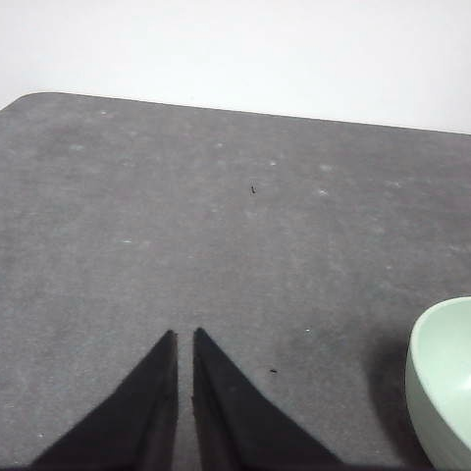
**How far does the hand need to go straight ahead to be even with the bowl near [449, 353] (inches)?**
4

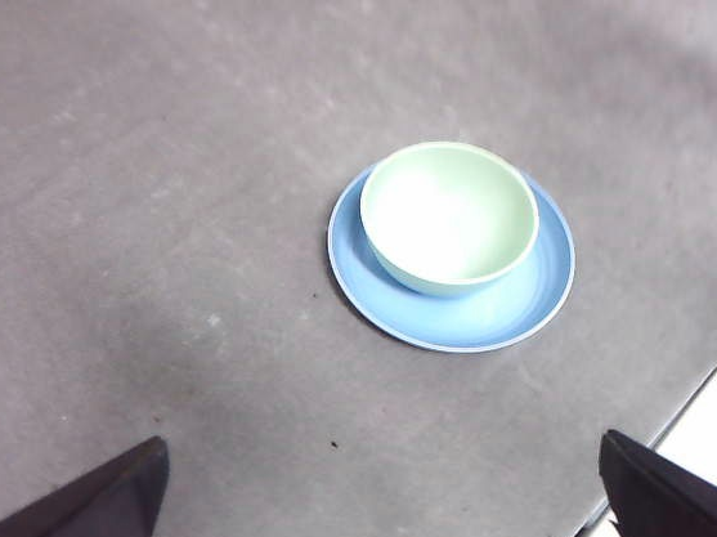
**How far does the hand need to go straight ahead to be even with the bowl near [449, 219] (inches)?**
16

